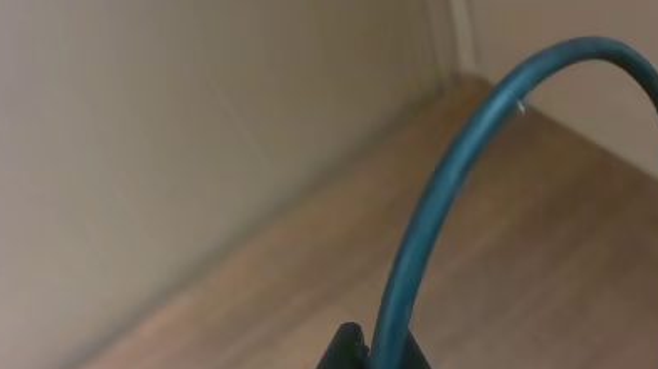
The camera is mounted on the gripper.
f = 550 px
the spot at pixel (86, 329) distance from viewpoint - 60 centimeters
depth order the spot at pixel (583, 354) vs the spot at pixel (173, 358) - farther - the spot at pixel (173, 358)
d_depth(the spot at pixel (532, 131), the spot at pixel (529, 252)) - 9 centimeters
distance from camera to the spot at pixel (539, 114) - 61 centimeters
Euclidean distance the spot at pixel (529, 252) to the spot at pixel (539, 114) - 18 centimeters
